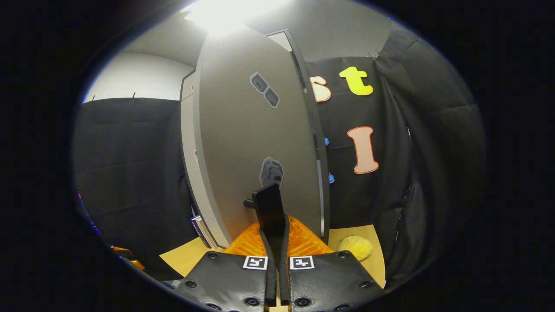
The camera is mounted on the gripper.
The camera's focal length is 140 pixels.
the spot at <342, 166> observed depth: 76 cm.
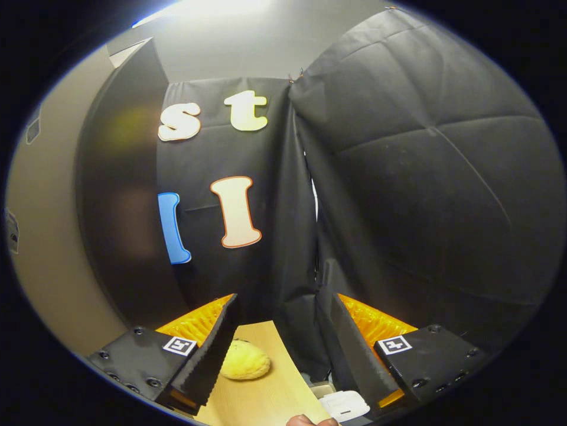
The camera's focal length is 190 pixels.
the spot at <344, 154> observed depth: 54 cm.
